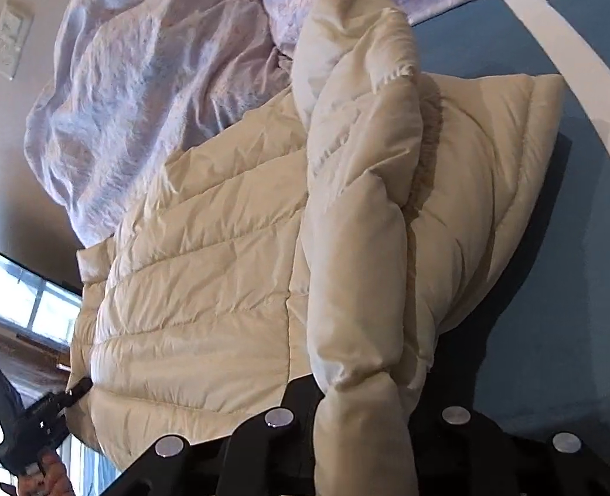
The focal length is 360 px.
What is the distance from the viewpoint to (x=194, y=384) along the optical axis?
173mm

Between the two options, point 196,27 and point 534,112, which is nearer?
point 534,112

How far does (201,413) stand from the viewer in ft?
0.546

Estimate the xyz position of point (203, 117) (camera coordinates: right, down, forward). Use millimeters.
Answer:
(-131, -160, 420)

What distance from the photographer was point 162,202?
25.2 centimetres

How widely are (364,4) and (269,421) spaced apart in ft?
0.487

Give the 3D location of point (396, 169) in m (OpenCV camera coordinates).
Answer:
(0.025, -0.022, 0.095)

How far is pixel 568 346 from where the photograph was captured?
10.1cm

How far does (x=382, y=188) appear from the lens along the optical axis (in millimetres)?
93

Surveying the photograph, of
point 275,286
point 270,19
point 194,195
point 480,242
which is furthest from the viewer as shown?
point 270,19

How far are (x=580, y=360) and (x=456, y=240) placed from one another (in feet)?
0.220

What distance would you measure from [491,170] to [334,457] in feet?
0.328

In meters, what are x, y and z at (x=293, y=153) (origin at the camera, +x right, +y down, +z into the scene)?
(-0.007, -0.054, 0.205)

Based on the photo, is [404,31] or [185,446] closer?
[185,446]

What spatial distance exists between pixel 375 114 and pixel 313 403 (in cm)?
8.1

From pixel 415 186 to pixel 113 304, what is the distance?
0.262m

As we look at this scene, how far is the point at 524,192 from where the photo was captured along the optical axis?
10.7 centimetres

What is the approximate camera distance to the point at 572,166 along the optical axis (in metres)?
0.125

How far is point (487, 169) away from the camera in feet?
0.353

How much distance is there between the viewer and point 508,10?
197 millimetres

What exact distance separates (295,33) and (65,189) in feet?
1.857

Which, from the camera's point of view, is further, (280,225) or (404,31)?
(280,225)

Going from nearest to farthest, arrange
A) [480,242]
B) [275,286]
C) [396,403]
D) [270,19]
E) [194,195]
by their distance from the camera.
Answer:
[396,403] → [480,242] → [275,286] → [194,195] → [270,19]
